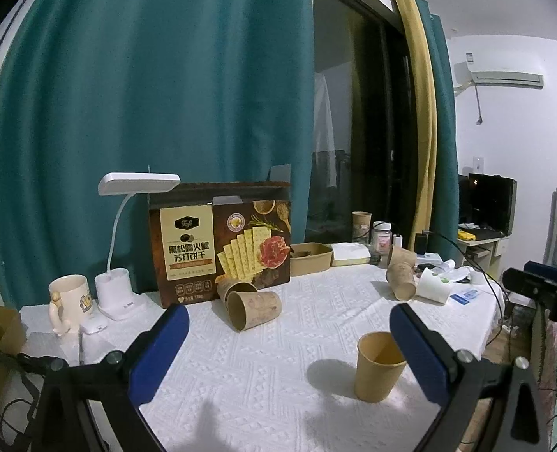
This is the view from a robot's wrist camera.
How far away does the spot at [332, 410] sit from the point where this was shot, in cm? Approx. 22.8 cm.
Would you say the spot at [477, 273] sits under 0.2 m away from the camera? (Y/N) N.
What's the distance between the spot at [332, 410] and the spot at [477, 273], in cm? Approx. 60.5 cm.
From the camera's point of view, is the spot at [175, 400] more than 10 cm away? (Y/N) Y.
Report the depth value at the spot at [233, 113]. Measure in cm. Approx. 60.2 cm.
